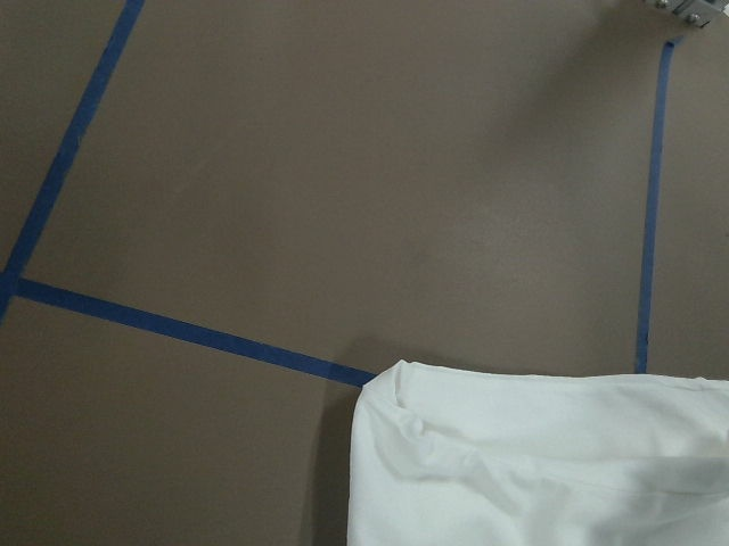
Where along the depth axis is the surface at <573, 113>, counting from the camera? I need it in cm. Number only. 40.8
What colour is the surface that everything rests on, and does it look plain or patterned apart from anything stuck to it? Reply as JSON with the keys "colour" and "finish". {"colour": "brown", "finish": "plain"}
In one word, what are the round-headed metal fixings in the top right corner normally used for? Fastening
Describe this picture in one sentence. A piece of white fabric lies on a plain brownish surface marked with strips of blue tape, with a bit of metal hardware at the top right corner.
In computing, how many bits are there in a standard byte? Eight bits
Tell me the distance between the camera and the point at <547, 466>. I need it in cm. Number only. 33.4
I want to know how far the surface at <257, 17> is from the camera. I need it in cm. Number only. 35.8
